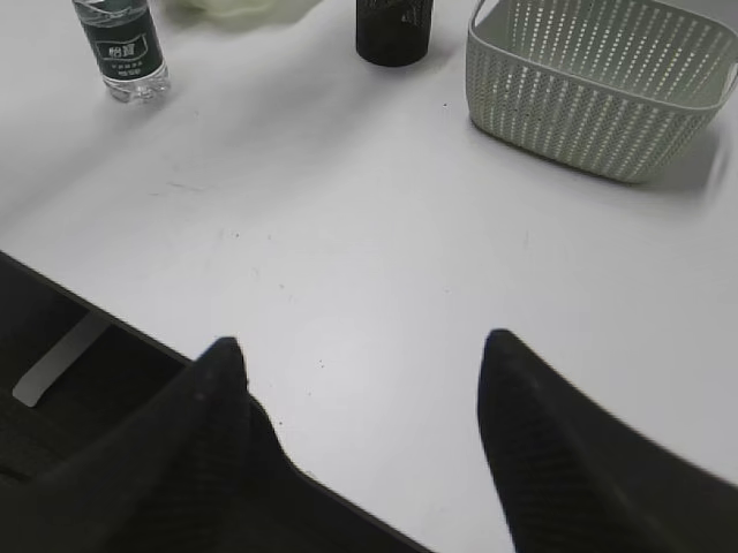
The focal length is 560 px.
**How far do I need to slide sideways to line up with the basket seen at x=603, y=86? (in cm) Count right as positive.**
17.8

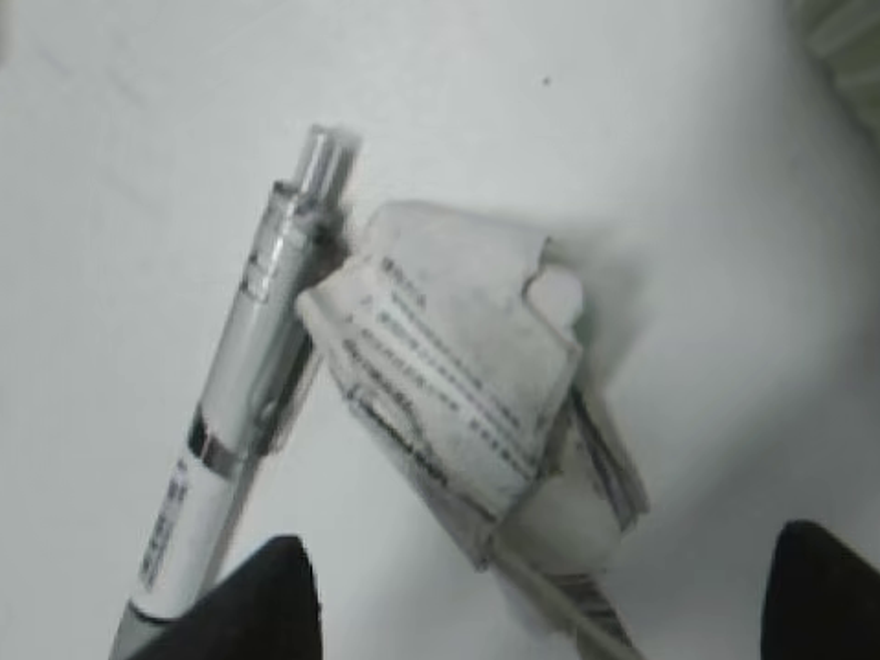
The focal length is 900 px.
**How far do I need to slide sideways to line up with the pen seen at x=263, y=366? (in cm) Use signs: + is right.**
-5.0

